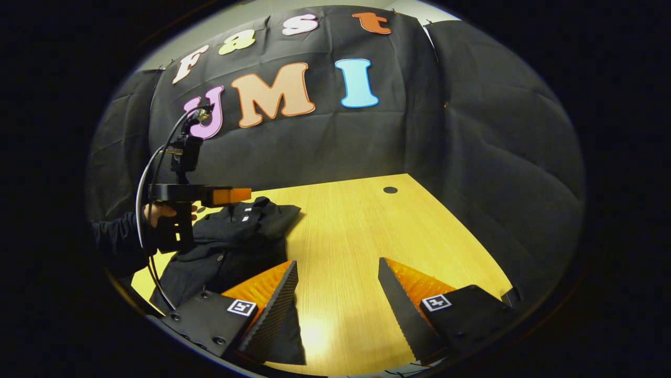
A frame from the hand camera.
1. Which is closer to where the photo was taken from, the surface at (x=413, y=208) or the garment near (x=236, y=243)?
the garment near (x=236, y=243)
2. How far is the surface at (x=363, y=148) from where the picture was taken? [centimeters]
roughly 71.2 centimeters
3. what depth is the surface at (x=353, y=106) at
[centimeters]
roughly 61.4 centimeters
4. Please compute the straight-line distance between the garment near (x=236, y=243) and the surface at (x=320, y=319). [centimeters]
roughly 31.3 centimeters
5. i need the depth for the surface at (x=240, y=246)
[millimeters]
roughly 397 millimeters
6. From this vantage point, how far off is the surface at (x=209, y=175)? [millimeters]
roughly 761 millimeters
